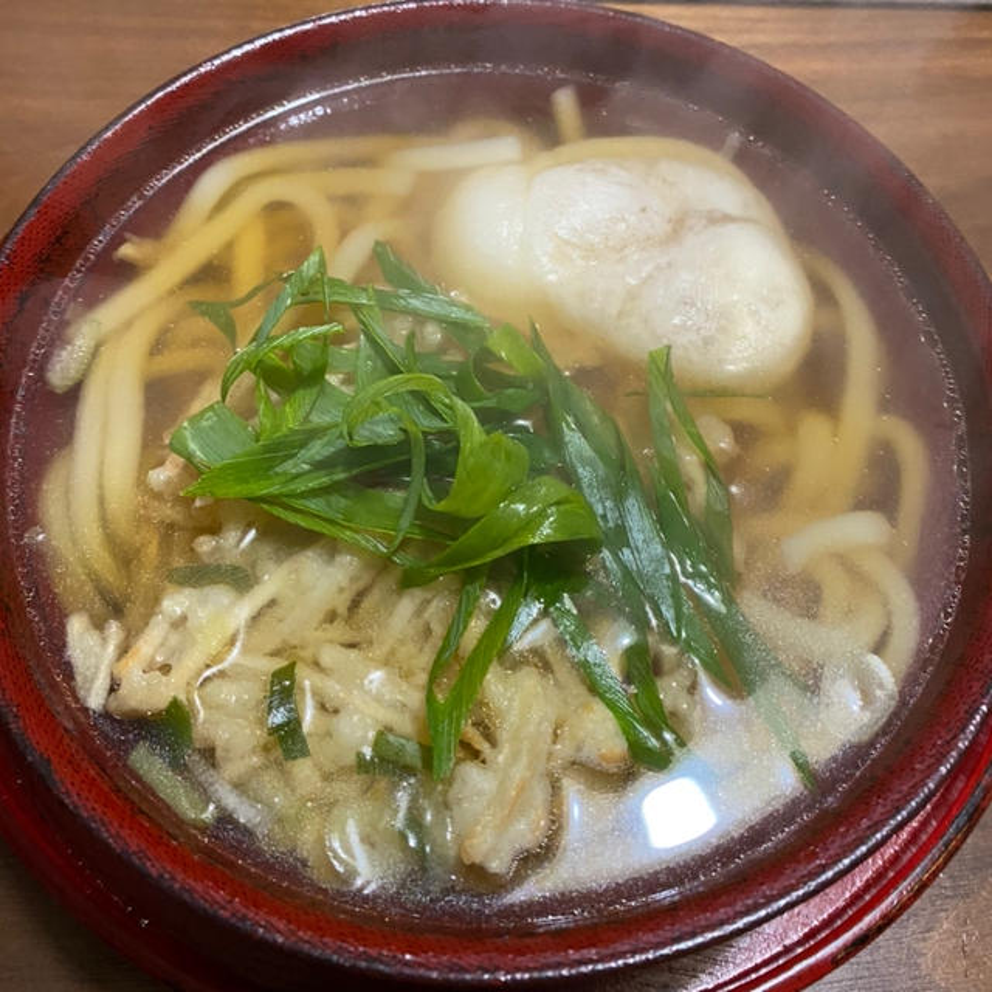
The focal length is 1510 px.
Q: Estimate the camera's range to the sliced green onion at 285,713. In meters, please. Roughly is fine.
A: 0.28 meters.
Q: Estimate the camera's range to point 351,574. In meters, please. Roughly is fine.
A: 0.29 meters.
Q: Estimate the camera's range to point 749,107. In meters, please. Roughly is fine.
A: 0.35 meters.
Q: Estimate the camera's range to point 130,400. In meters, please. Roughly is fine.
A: 0.31 meters.
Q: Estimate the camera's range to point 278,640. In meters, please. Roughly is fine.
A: 0.28 meters.
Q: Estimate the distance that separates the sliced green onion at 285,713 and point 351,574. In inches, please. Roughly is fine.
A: 1 inch.
